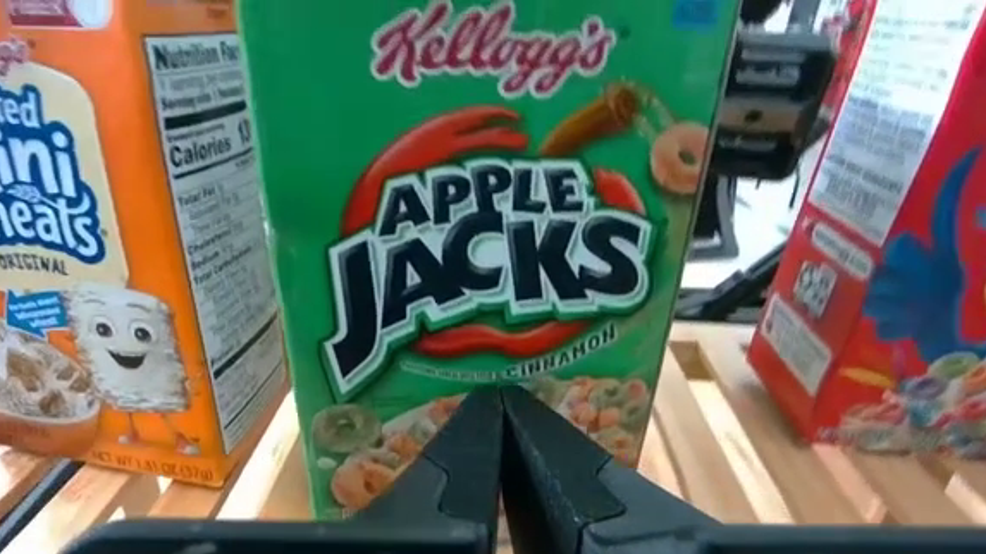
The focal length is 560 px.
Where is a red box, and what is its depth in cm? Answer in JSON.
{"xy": [875, 344], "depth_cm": 14.1}
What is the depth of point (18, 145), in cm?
11.0
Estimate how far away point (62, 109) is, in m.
0.105
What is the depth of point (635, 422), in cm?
11.3
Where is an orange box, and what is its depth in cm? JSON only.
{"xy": [83, 231], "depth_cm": 11.5}
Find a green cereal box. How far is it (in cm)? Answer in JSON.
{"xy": [480, 128], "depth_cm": 8.4}
